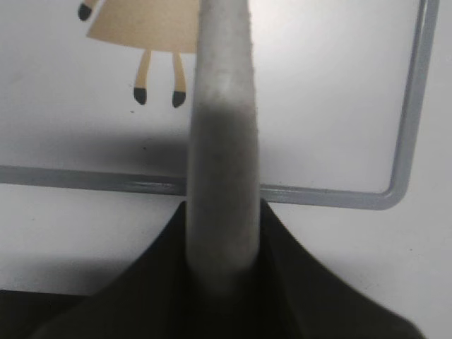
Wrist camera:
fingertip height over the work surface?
The tool tip's height over the work surface is 3.8 centimetres.
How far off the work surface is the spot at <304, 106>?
Relative to the work surface, the height of the spot at <304, 106> is 0.0 centimetres.
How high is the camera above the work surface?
The camera is 15.2 centimetres above the work surface.
